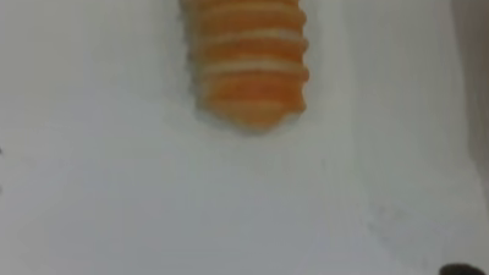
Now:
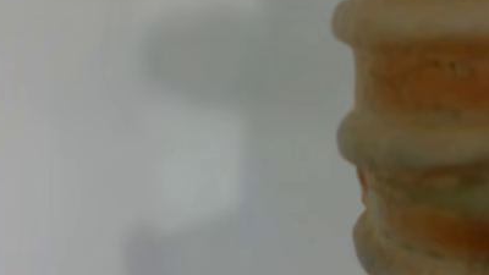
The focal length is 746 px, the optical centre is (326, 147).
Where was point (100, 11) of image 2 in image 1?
out of view
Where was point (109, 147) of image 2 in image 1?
out of view
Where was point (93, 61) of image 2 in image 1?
out of view
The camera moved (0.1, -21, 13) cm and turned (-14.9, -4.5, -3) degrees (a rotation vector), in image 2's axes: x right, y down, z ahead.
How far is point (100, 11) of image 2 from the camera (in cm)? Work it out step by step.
Match in image 1: out of view, so can't triangulate
Depth ≈ 23.3 cm
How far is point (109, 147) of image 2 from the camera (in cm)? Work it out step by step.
Match in image 1: out of view, so can't triangulate
Depth ≈ 23.5 cm
